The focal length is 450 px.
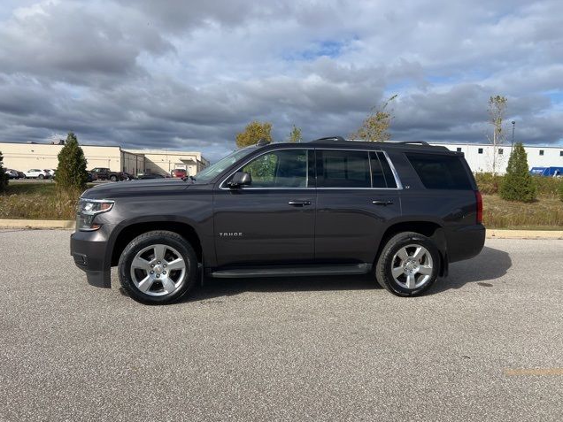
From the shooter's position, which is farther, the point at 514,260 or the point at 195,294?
the point at 514,260

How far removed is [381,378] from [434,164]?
11.0 feet

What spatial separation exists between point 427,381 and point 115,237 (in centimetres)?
345

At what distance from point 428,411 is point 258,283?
3.41 m

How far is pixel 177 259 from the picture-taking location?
509 centimetres

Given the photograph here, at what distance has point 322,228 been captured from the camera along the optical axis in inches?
210

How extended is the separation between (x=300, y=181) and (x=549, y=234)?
31.1ft

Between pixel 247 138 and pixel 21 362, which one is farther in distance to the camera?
pixel 247 138

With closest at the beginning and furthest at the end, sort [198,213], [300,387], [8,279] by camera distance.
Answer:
[300,387] → [198,213] → [8,279]

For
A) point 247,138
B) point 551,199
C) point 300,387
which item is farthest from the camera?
point 247,138

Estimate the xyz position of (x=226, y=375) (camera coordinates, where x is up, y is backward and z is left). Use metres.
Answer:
(-1.26, -3.45, 0.42)

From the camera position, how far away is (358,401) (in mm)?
3108

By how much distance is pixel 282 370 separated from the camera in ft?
11.7

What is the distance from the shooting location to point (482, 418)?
9.59 feet

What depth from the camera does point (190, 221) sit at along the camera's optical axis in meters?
5.05

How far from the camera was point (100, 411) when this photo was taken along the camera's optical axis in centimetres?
291

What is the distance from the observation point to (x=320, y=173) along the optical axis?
18.0 ft

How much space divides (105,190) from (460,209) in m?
4.34

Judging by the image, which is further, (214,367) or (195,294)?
(195,294)

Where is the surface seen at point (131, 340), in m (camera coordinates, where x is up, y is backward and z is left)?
(-1.17, -4.07, 1.35)

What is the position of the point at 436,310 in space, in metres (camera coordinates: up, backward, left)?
(-1.14, -5.16, -1.78)

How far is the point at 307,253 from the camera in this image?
211 inches

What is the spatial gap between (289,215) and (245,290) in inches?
48.6
